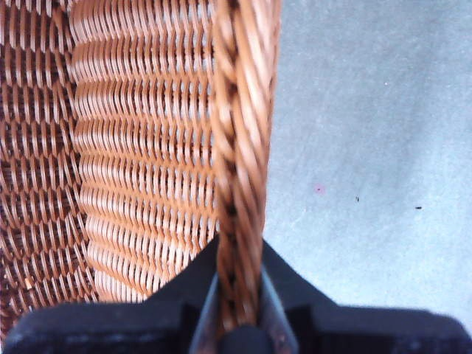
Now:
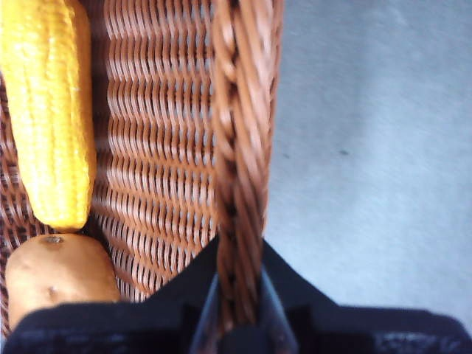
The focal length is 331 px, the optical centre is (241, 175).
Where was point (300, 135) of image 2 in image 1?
[375, 182]
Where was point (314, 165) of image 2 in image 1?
[384, 214]
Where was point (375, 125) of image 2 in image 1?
[455, 187]
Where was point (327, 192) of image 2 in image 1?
[393, 243]
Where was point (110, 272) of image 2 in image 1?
hidden
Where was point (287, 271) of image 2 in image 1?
on the gripper
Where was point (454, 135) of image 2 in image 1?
out of view
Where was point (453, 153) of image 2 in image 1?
out of view
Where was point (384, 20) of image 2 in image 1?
out of view
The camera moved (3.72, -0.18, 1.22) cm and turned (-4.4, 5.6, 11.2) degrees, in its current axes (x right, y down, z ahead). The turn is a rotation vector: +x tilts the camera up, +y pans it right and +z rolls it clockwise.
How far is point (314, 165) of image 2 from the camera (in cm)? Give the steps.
In image 1: (384, 214)
Lens distortion: small
With the camera's turn undone = (384, 214) rotated by (4.4, -5.6, -11.2) degrees = (349, 163)
Shift in x = 349 - 314 = 35 px
Pixels from centre = 349 - 241 = 108 px
Depth = (focal length * move right - pixels from centre * move ahead) / shift = (331 * 3.72 - 108 * 1.22) / 35 = (1231.32 - 131.76) / 35 = 1099.56 / 35 = 31.4 cm
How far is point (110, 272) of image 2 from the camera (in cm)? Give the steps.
In image 1: hidden, so can't triangulate
Depth by eye ≈ 21.3 cm
